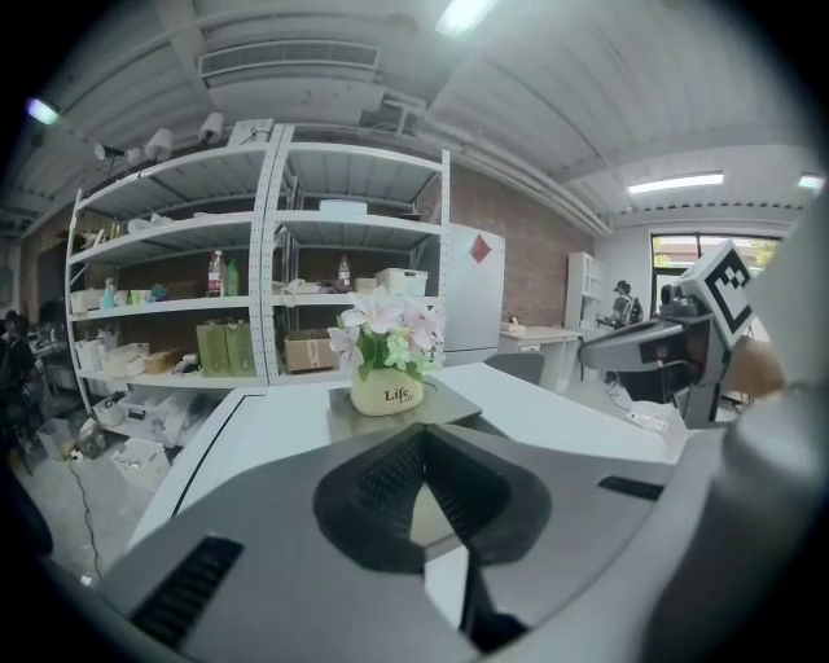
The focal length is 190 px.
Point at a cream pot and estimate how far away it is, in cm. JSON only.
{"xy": [386, 393], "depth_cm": 28.6}
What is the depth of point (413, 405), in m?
0.32
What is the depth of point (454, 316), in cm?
128.0
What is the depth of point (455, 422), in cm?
28.8
